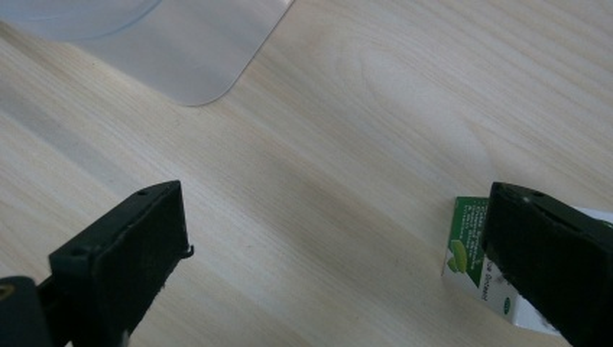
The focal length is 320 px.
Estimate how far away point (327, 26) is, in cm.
18.1
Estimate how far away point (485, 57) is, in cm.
17.7
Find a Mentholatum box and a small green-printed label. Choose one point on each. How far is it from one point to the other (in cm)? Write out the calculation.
Mentholatum box: at (472, 272), depth ~ 14.6 cm
Small green-printed label: at (472, 206), depth ~ 15.9 cm
Gap across the image ~ 3.0 cm
Depth gap = 15.9 - 14.6 = 1.3 cm
Straight-line distance = sqrt(gap across the image**2 + depth gap**2) = sqrt(3.0**2 + 1.3**2) = 3.3 cm
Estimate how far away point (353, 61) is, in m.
0.179
